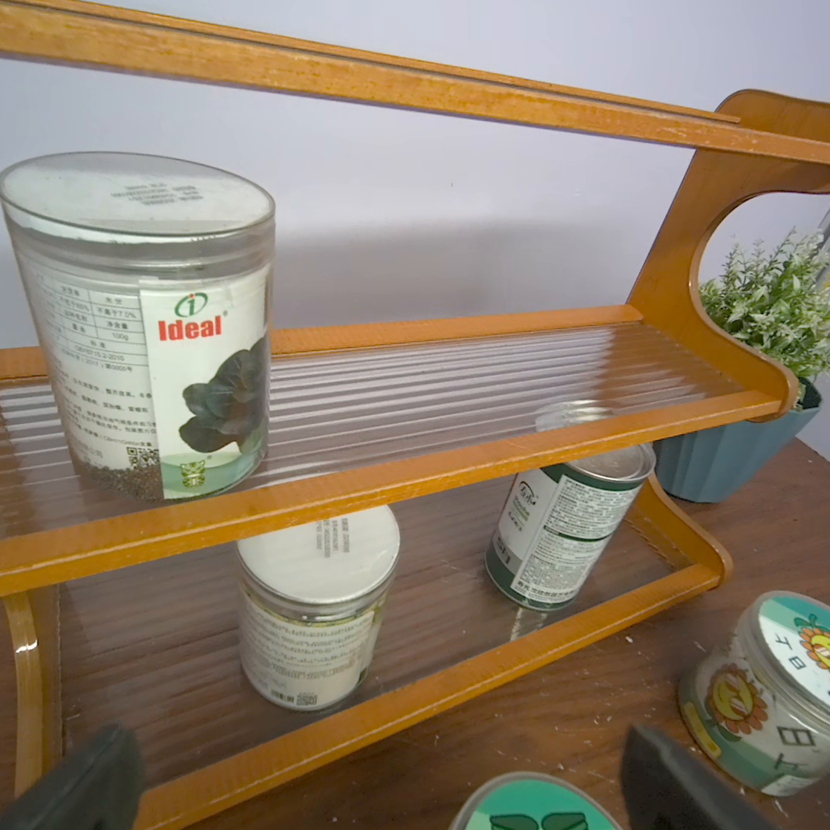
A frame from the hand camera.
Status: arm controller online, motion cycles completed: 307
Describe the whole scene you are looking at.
A wooden rack with clear ribbed shelves stands on a brown wooden surface against a pale wall. Labelled cans sit on its shelves, and more cans stand in front of it. A leafy plant in a blue-grey pot is behind the right end of the rack.
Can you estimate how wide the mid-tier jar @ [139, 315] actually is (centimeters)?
7.6 centimetres.
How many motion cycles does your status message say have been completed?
The status message says 307 motion cycles have been completed.
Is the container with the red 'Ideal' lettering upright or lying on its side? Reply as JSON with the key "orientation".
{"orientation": "upright"}
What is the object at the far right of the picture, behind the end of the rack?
A potted green plant
